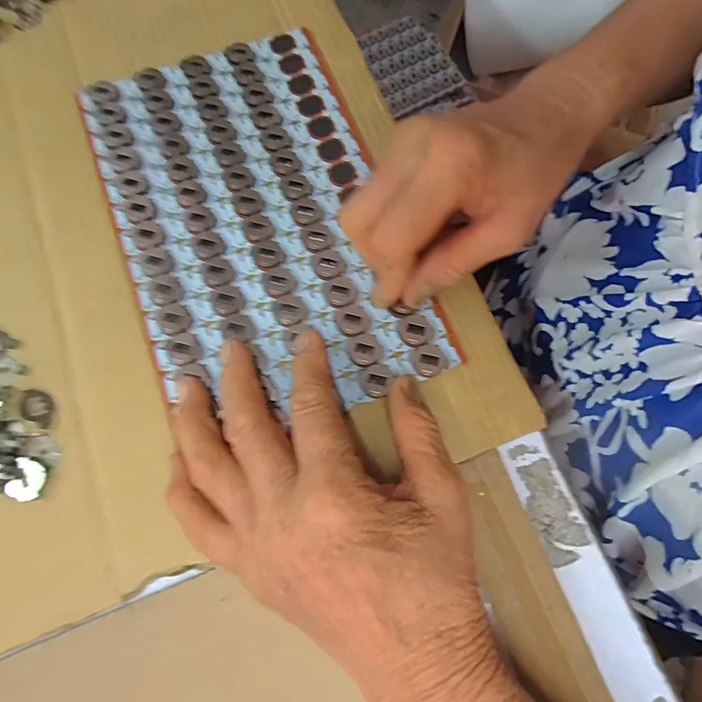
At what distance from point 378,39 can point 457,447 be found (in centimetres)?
66.6

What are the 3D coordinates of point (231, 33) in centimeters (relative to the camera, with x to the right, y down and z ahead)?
(-8.3, -22.2, 30.3)

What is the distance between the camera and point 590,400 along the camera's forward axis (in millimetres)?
249

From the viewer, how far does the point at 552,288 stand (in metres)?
0.28

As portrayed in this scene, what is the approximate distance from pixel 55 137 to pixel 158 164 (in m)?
0.07

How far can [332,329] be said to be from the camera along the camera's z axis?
0.24 meters

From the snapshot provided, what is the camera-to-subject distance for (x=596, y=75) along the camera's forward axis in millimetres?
212

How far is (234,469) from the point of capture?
0.638ft

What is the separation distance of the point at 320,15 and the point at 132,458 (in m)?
0.31

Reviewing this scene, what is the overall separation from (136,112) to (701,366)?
0.34 m

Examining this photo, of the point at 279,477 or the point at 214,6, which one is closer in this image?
the point at 279,477

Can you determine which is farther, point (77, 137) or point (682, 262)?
point (77, 137)

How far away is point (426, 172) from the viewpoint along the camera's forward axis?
0.605ft

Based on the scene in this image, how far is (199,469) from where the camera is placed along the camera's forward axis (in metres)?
0.20

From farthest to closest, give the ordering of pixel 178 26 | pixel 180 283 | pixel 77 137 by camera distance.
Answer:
pixel 178 26 → pixel 77 137 → pixel 180 283

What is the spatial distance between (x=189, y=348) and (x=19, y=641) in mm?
151

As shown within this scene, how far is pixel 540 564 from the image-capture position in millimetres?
221

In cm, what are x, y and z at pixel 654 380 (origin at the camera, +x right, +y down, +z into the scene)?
(14.9, 1.4, 21.8)

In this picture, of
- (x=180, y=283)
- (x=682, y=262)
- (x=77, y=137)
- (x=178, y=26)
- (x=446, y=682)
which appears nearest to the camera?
(x=446, y=682)

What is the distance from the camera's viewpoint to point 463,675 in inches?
6.35

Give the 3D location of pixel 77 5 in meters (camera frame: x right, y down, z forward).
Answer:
(-0.191, -0.242, 0.303)

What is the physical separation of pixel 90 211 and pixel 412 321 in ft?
0.65

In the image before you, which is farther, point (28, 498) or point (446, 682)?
point (28, 498)
